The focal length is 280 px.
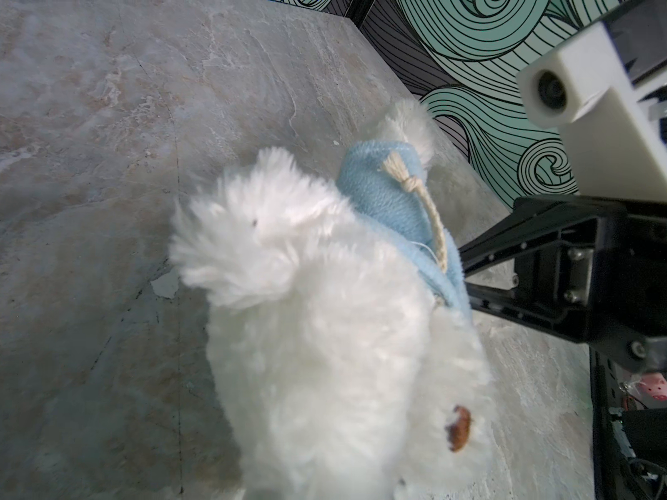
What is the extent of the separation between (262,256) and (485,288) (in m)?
0.14

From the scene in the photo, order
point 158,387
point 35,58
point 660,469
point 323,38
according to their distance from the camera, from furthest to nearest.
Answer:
1. point 323,38
2. point 660,469
3. point 35,58
4. point 158,387

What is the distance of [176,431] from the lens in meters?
0.14

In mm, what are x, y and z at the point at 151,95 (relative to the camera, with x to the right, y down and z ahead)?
(-153, -121, 238)

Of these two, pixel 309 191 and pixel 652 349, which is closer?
pixel 309 191

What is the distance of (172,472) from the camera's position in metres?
0.14

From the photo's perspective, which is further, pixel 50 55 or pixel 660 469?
pixel 660 469

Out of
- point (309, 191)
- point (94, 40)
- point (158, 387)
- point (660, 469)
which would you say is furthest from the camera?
point (660, 469)

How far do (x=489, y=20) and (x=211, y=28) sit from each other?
0.49 meters

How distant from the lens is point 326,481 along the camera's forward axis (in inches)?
2.41

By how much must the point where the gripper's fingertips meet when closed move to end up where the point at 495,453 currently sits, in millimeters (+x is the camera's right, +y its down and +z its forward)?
(145, 116, 152)

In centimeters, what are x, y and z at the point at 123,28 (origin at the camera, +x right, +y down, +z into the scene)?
(-19.0, -18.7, 25.8)

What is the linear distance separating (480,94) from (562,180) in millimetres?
225

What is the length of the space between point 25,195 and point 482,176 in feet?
2.28

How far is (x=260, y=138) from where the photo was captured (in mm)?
281

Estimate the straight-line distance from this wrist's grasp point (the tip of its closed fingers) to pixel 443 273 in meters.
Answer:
0.07

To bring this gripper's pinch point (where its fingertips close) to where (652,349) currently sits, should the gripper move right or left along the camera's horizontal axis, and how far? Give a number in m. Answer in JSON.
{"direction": "right", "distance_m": 0.134}

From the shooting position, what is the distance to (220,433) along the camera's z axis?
152mm

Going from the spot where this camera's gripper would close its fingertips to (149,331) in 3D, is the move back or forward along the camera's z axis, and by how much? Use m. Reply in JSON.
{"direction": "forward", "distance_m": 0.065}

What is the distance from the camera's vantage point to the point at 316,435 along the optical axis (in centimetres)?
6.7

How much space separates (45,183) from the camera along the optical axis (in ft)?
0.55

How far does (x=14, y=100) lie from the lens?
18.0 centimetres

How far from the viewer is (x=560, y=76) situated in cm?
12.9

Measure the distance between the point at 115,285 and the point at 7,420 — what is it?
6.7 centimetres

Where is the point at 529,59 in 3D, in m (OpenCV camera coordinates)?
(0.352, -0.319, 0.511)

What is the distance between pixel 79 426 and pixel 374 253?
6.14 inches

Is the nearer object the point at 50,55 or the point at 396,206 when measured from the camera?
the point at 396,206
